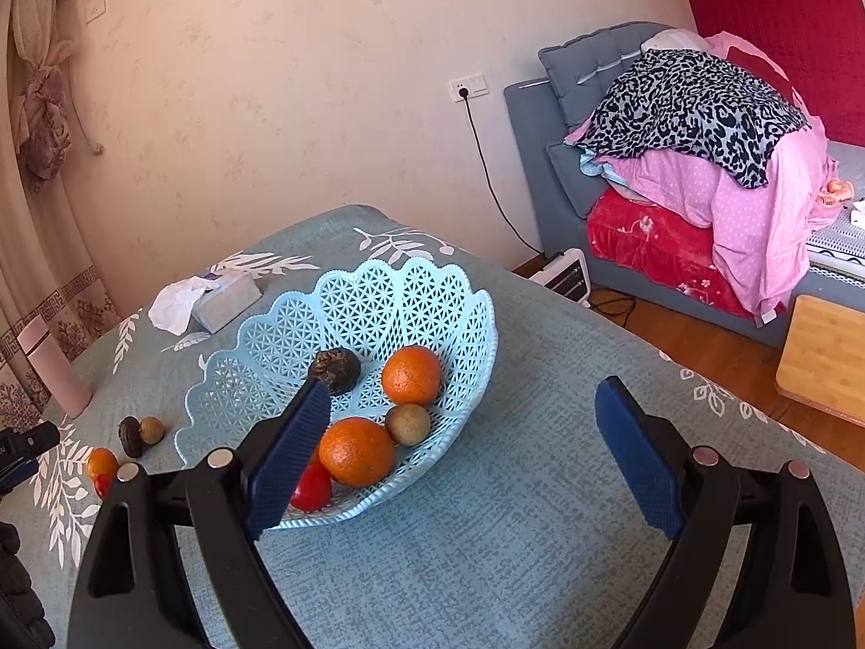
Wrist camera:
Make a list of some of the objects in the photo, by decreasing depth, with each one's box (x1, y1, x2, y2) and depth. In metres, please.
1. white electric heater: [530, 248, 591, 307]; 1.372 m
2. leopard print blanket: [577, 49, 808, 189]; 0.899 m
3. tissue pack: [191, 274, 262, 333]; 0.397 m
4. light blue plastic basket: [175, 258, 498, 528]; 0.285 m
5. dark brown fruit: [308, 348, 361, 396]; 0.238 m
6. orange fruit: [381, 345, 441, 405]; 0.202 m
7. brown round fruit: [385, 403, 431, 446]; 0.184 m
8. orange fruit: [318, 417, 394, 488]; 0.162 m
9. red tomato: [290, 462, 332, 513]; 0.145 m

